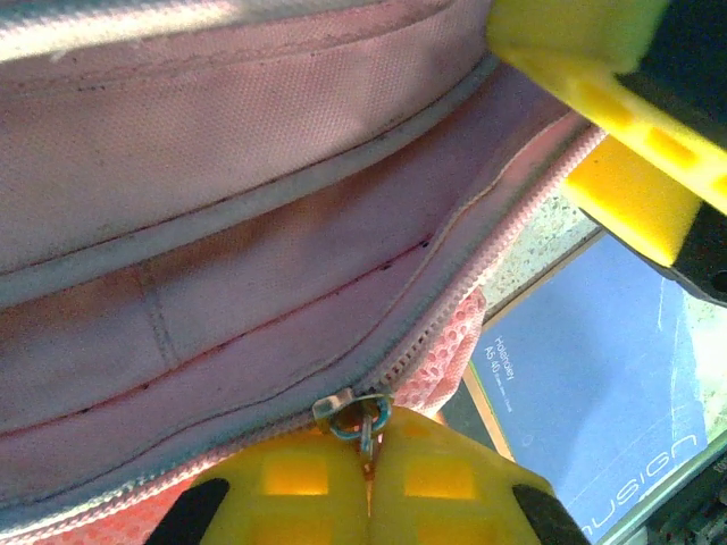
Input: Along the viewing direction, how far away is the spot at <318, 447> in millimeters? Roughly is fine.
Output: 73 mm
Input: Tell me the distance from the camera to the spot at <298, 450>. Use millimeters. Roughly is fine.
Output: 72 mm
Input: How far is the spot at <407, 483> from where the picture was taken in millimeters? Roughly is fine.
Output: 64 mm
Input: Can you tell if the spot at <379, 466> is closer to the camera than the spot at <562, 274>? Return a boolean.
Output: True
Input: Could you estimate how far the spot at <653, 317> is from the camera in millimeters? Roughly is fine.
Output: 265 mm
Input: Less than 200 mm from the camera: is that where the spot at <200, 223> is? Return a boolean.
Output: True
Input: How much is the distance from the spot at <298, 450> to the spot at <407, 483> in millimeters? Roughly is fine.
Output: 19 mm
